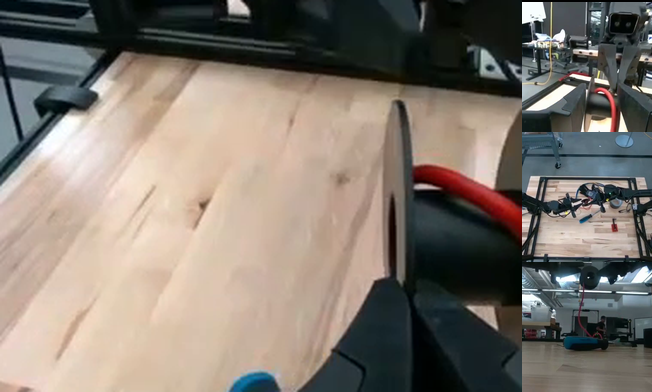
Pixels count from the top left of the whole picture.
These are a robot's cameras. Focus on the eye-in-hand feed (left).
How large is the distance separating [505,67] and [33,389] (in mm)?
483

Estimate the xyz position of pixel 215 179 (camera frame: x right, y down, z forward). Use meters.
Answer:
(-0.037, -0.014, 0.492)

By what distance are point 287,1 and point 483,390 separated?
0.143 meters

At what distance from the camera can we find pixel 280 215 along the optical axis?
17.87 inches

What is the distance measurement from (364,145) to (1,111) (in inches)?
71.58

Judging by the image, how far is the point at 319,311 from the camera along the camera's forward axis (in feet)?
1.263

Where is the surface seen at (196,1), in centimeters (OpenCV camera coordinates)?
(-2.1, -6.7, 19.9)

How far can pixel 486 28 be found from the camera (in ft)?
0.511

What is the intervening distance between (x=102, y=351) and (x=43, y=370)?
0.120ft

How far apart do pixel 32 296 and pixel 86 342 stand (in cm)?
6.4

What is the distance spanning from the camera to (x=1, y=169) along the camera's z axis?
53.2cm

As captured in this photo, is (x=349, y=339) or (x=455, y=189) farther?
(x=455, y=189)

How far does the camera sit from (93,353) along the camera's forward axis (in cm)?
38.4

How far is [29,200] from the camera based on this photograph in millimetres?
498

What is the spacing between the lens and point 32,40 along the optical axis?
2.275 ft

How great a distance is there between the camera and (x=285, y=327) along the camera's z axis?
37.9 cm

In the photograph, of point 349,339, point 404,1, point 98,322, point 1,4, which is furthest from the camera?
point 1,4

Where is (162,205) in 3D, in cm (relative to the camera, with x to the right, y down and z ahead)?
(-7.9, 0.8, 47.7)

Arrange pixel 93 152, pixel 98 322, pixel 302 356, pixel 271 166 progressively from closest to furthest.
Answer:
pixel 302 356, pixel 98 322, pixel 271 166, pixel 93 152

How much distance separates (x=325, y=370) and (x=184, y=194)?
0.423 meters

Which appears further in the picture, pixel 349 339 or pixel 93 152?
pixel 93 152

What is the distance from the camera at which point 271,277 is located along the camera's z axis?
0.411 meters

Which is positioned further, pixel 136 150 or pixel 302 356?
pixel 136 150
